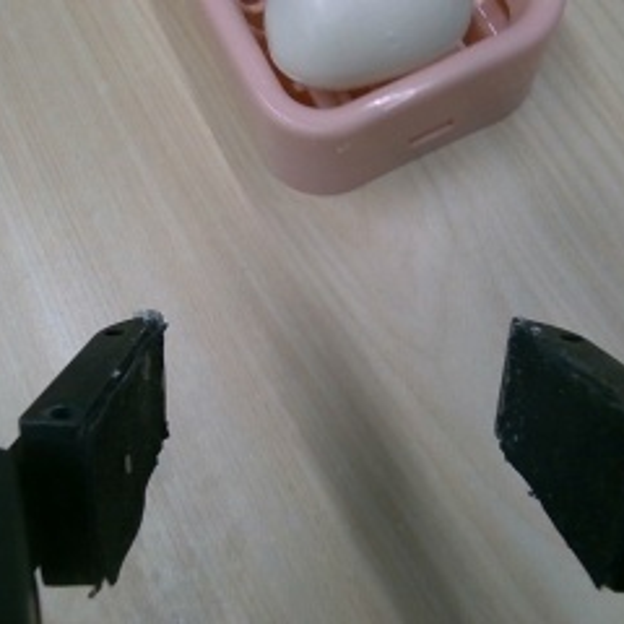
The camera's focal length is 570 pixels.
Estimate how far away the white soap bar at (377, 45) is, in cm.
13.7
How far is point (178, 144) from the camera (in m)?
0.177
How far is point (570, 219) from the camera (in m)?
0.160
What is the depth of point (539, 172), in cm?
16.3
